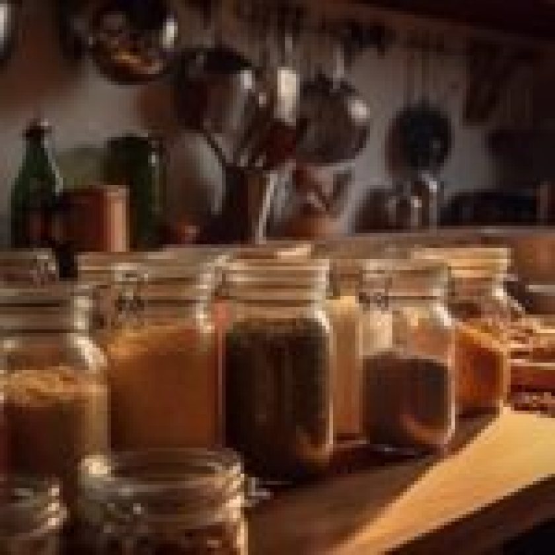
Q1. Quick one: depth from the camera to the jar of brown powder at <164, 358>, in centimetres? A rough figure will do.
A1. 179

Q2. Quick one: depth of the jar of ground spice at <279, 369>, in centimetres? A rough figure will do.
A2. 185

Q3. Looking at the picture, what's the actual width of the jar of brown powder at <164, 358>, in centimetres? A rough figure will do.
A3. 11

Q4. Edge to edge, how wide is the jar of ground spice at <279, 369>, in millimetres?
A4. 106

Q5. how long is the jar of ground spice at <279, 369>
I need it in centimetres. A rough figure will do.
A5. 22

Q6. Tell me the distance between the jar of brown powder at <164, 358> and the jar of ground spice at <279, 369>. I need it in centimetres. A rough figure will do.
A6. 12

